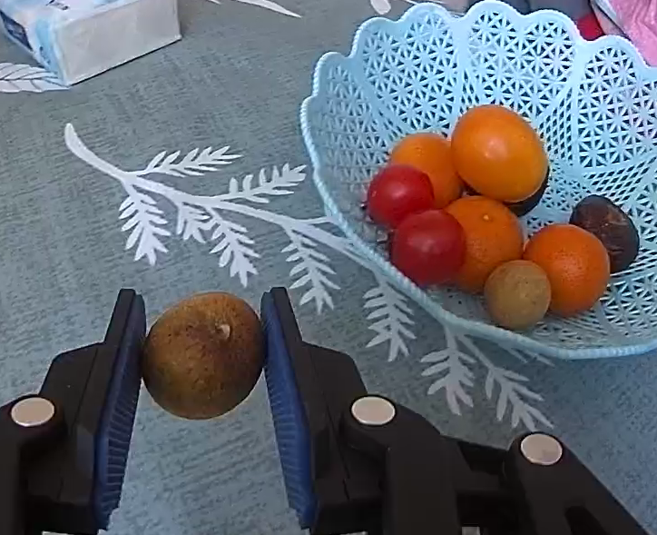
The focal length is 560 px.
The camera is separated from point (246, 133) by 292 mm.
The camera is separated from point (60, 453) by 71 mm.
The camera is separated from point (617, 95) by 280 mm.
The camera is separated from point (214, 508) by 168 mm.
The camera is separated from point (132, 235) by 237 mm.
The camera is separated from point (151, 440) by 180 mm.
